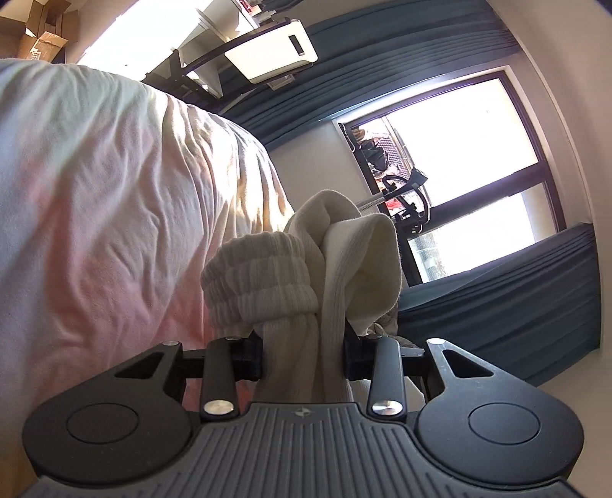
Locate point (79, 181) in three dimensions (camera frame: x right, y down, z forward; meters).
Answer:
(-0.183, -0.061, 0.177)

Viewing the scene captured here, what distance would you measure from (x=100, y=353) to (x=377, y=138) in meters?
2.02

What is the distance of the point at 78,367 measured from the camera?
13.4cm

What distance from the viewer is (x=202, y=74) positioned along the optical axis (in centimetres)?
109.4

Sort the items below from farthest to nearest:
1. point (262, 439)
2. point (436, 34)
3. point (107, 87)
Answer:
point (436, 34), point (107, 87), point (262, 439)

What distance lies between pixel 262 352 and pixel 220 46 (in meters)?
1.23

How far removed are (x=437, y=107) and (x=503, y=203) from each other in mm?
817

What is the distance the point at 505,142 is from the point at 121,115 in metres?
2.23

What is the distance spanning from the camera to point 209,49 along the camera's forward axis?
99.4 centimetres

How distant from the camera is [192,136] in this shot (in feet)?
1.19

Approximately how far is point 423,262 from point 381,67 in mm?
1315

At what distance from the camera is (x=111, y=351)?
164 millimetres

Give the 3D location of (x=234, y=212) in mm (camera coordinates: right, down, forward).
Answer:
(-103, -66, 424)

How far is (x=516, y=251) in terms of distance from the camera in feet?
4.86

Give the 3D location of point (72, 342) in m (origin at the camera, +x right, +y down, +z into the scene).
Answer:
(-0.151, 0.056, 0.136)

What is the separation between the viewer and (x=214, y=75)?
48.98 inches

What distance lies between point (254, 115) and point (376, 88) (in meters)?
0.78

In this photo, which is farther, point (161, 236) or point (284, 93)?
point (284, 93)

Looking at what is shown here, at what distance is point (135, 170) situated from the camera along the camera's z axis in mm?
248

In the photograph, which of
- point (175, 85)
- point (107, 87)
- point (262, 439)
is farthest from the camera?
point (175, 85)

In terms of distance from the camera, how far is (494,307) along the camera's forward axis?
61.01 inches

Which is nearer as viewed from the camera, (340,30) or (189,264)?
(189,264)

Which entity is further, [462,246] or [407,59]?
[462,246]
